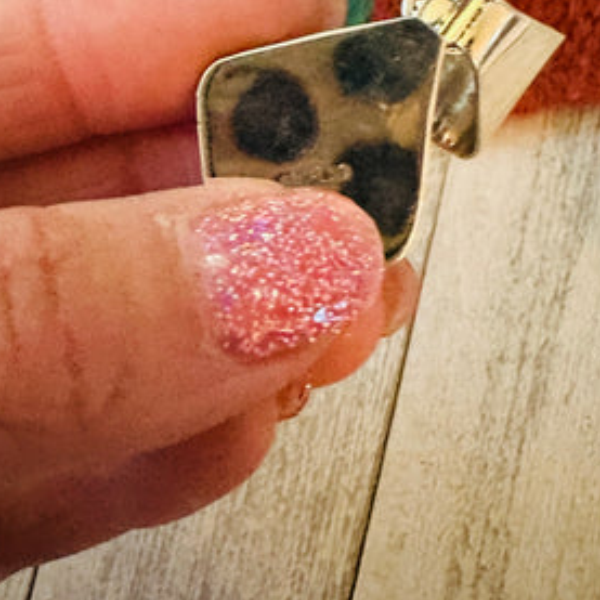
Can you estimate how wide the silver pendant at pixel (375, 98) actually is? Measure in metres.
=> 0.017 meters
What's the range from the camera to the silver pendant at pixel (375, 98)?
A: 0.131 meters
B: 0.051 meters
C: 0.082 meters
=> A: 0.131 meters
